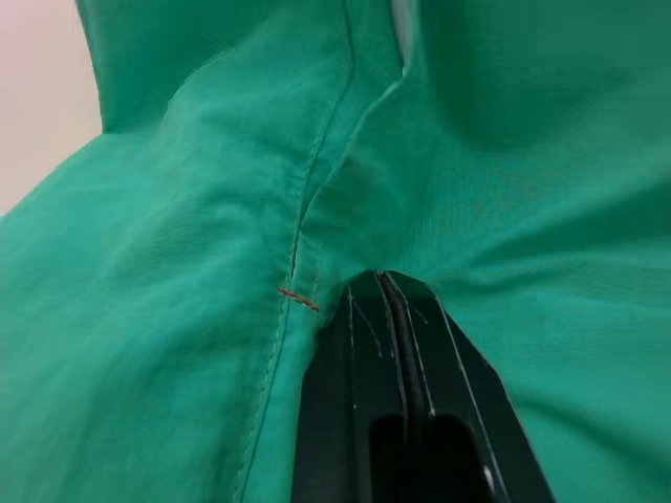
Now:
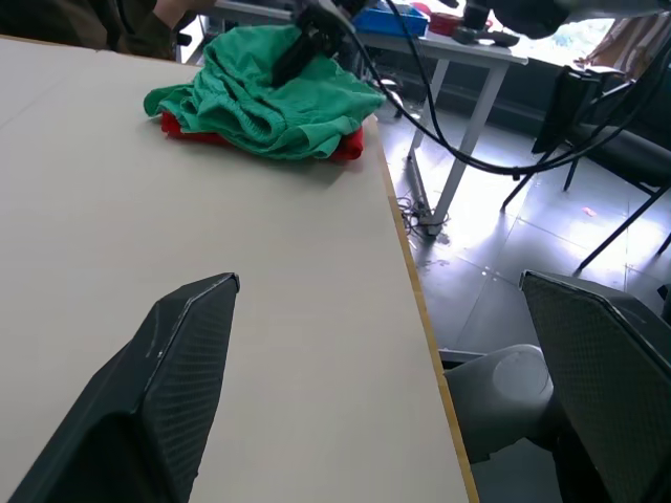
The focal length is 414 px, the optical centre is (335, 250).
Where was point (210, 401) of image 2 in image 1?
on the gripper
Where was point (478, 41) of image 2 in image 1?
out of view
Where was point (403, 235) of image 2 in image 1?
out of view
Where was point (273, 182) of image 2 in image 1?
out of view
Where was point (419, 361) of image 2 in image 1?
out of view
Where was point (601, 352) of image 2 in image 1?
on the gripper
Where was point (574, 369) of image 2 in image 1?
on the gripper
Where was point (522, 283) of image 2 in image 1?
on the gripper
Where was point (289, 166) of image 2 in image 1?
out of view
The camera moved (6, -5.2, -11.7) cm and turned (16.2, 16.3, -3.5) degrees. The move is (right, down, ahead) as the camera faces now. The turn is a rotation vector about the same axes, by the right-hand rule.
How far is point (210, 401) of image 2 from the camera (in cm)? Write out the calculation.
Match in image 1: it moves with the camera, so can't triangulate
Depth by eye ≈ 8.0 cm
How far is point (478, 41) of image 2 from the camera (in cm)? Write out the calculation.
Match in image 1: out of view, so can't triangulate
Depth by eye ≈ 99.8 cm
